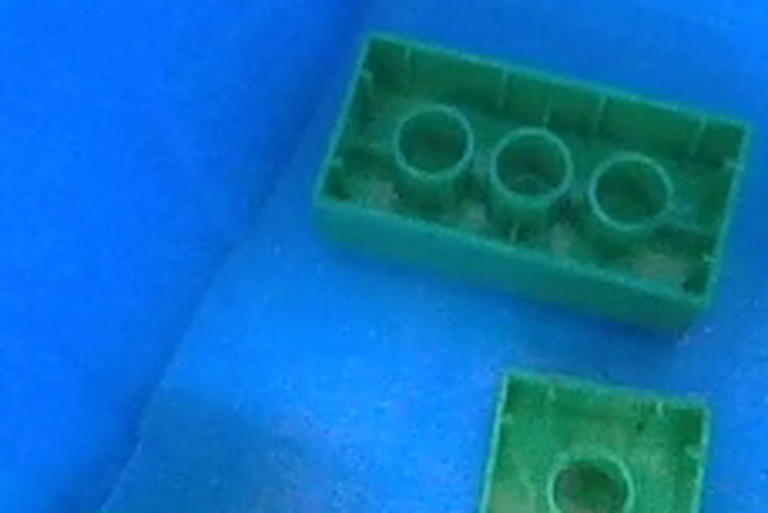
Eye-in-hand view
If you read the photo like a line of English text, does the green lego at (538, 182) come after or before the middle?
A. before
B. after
B
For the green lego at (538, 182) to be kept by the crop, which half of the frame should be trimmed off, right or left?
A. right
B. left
B
